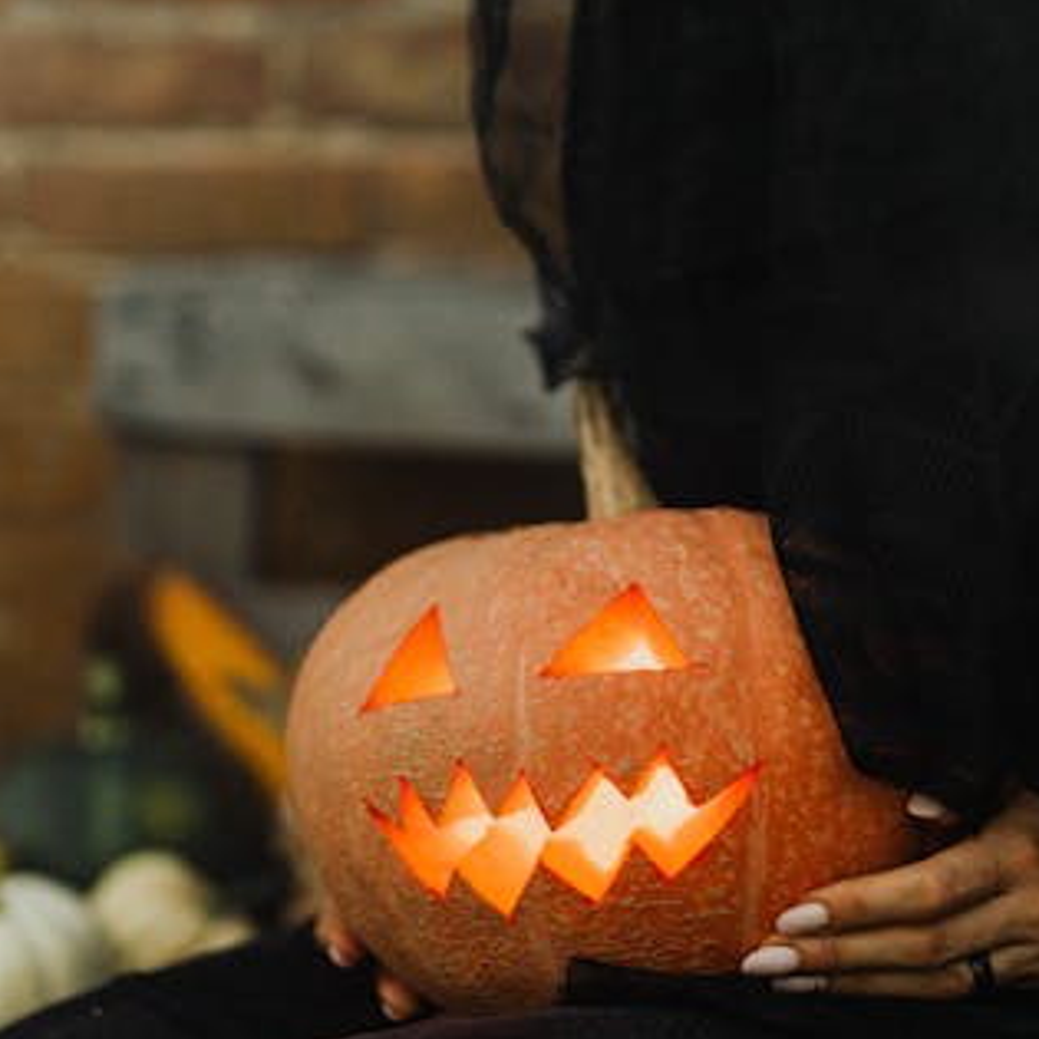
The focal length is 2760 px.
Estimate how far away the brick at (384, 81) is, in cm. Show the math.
Opposite edges: (300, 74), (468, 74)
Actual size ≈ 13.3 cm
Size in pixels = 468 - 300 = 168 px
Depth = focal length · actual size / size in pixels = 2760 · 13.3 / 168 = 218.5 cm
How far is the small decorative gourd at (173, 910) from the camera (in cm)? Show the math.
Opposite edges: (128, 854), (190, 958)
Actual size ≈ 8.6 cm
Size in pixels = √((190 - 128)² + (958 - 854)²) = 121 px
Depth = focal length · actual size / size in pixels = 2760 · 8.6 / 121 = 196.2 cm
